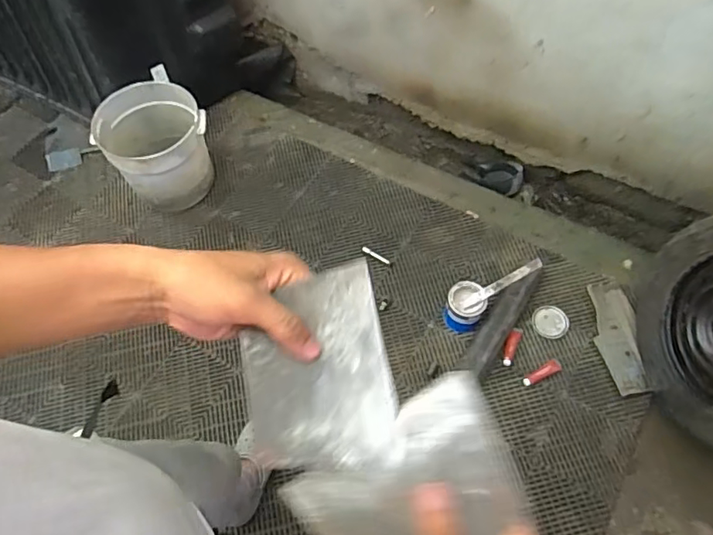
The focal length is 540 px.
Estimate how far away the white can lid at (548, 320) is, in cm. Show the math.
Edges: (531, 322), (570, 322)
Physical size ≈ 11.1 cm
Size in pixels = 570 - 531 = 39 px
Depth = focal length * physical size / size in pixels = 540 * 11.1 / 39 = 153.7 cm
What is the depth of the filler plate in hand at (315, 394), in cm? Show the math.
Edges: (295, 283), (335, 467)
Physical size ≈ 13.5 cm
Size in pixels = sqrt((335 - 295)^2 + (467 - 283)^2) = 188 px
Depth = focal length * physical size / size in pixels = 540 * 13.5 / 188 = 38.8 cm
